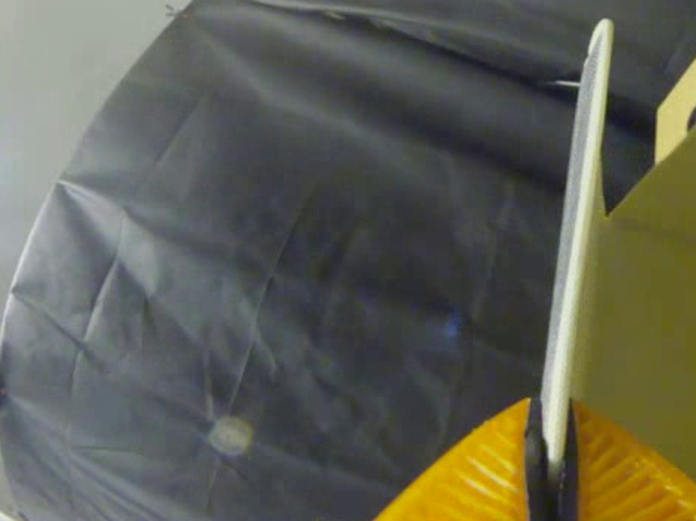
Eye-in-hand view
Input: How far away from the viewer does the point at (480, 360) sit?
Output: The distance between the lens and the point at (480, 360) is 30.9 inches.
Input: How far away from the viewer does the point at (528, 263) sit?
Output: The distance between the lens and the point at (528, 263) is 32.3 inches.
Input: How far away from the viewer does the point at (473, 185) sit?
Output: The distance between the lens and the point at (473, 185) is 34.6 inches.
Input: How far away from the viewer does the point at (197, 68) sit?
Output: The distance between the lens and the point at (197, 68) is 42.9 inches.
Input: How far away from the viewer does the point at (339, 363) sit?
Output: The distance between the lens and the point at (339, 363) is 32.3 inches.
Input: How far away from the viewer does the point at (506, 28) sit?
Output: The distance between the lens and the point at (506, 28) is 33.2 inches.
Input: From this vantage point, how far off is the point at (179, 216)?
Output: The point at (179, 216) has a depth from the camera of 37.6 inches.
